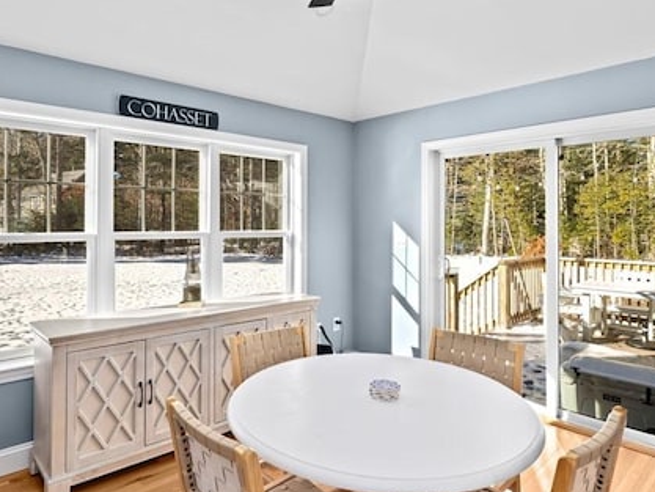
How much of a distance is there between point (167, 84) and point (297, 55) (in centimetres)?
99

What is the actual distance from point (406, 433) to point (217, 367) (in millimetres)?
1744

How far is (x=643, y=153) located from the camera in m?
3.19

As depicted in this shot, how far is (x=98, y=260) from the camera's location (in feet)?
9.79

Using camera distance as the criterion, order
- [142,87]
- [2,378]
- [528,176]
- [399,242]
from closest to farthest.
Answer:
[2,378] → [142,87] → [528,176] → [399,242]

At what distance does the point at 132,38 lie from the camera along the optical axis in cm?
275

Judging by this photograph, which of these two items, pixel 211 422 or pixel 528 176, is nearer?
pixel 211 422

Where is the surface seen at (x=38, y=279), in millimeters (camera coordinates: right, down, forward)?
(-1795, 201, 2804)

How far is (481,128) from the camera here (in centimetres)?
380

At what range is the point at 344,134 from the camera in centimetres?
460

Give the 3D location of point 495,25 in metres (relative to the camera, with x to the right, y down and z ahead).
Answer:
(1.10, -1.45, 3.06)

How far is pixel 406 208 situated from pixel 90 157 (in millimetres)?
2656

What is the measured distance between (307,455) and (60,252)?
2.27 metres

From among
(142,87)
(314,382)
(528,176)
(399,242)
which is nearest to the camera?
(314,382)

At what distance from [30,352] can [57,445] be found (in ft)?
2.28

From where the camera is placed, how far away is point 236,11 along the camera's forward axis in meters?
2.87

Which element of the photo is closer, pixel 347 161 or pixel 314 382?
pixel 314 382

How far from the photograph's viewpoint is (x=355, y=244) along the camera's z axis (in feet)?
15.5

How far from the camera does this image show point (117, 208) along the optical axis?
121 inches

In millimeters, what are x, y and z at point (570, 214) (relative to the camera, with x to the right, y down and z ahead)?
(1761, -239, 3503)

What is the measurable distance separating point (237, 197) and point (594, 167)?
2671mm

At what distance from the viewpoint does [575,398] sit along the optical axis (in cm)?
357

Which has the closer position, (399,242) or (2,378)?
(2,378)
